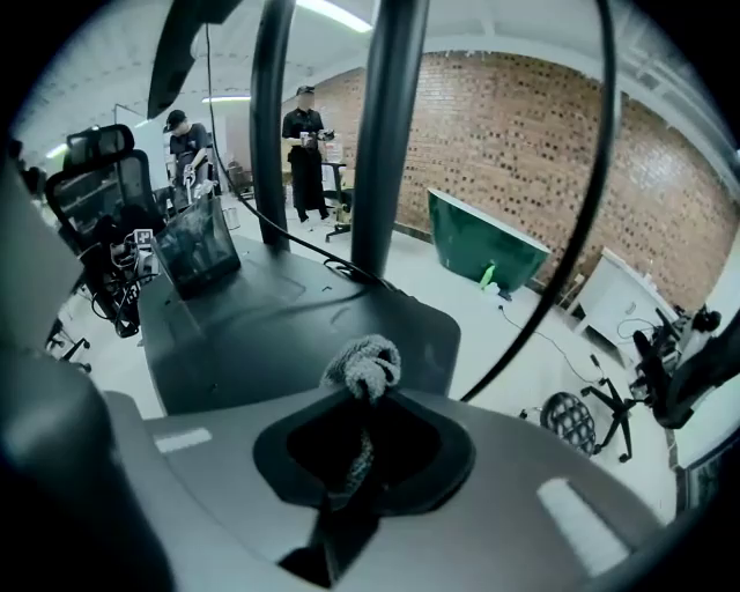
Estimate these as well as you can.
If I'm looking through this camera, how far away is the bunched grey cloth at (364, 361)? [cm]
Approximately 9.8 cm.
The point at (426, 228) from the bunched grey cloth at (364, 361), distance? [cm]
That's roughly 237.6 cm.
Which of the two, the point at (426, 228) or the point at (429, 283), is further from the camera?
The point at (426, 228) is further away.
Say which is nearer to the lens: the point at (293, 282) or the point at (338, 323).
The point at (338, 323), by the look of it.
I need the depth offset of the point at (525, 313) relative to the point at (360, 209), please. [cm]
103.3 cm behind.
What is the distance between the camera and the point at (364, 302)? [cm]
It's 17.7 cm away.
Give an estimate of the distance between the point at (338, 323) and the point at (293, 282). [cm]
That's roughly 8.5 cm.
